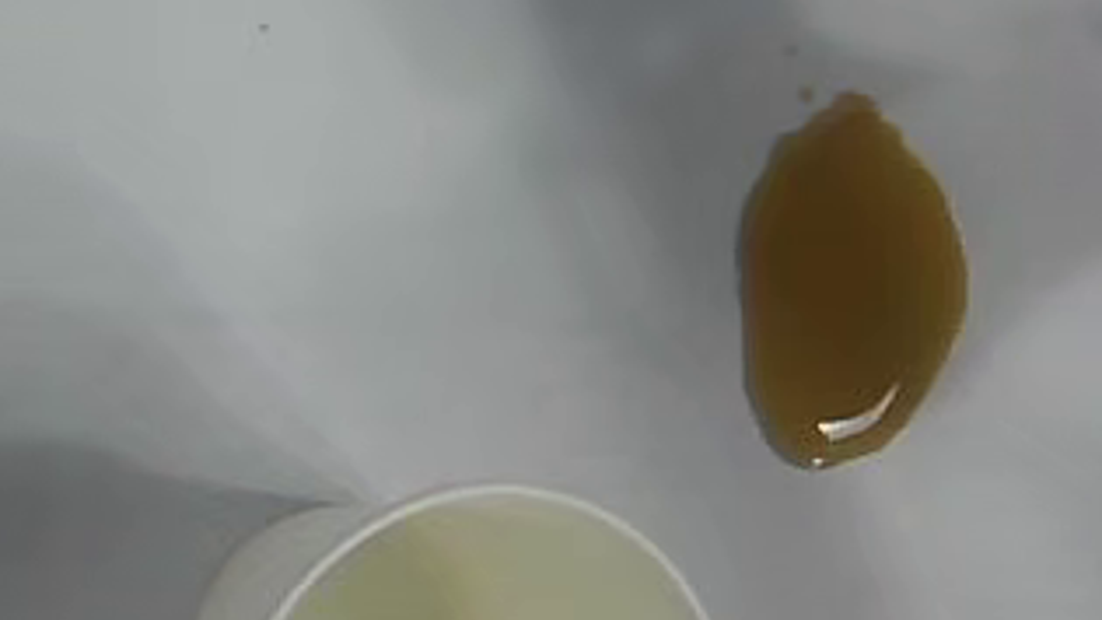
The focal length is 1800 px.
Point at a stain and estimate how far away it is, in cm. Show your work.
Pixel: (855, 260)
Edges: (843, 96), (863, 453)
Size in the image = √((863 - 843)² + (453 - 96)²) = 358 px
Physical size ≈ 7.1 cm
Depth = focal length × physical size / size in the image = 1800 × 7.1 / 358 = 35.7 cm
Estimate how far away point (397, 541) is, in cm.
31.9
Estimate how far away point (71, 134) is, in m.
0.306
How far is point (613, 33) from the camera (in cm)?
34.9
